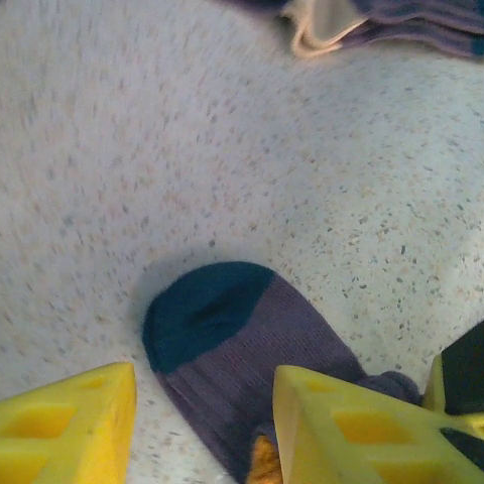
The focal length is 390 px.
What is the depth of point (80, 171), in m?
0.205
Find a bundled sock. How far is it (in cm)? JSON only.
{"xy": [231, 322], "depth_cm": 18.9}
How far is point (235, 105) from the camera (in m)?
0.225
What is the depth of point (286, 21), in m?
0.240
